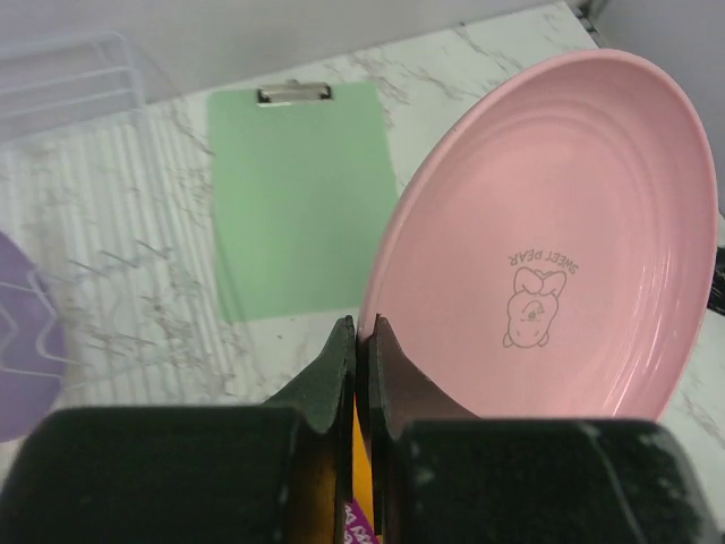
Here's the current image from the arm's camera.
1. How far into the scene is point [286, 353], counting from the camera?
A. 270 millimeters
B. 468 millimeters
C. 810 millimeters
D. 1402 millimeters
B
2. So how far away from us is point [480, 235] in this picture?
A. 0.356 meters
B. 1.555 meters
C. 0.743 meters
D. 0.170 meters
D
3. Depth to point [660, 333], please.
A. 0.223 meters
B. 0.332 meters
A
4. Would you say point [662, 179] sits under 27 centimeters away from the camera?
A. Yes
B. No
A
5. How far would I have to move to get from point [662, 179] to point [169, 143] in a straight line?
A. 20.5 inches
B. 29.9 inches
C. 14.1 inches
A
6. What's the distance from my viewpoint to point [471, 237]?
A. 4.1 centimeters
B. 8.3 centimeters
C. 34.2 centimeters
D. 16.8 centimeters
D
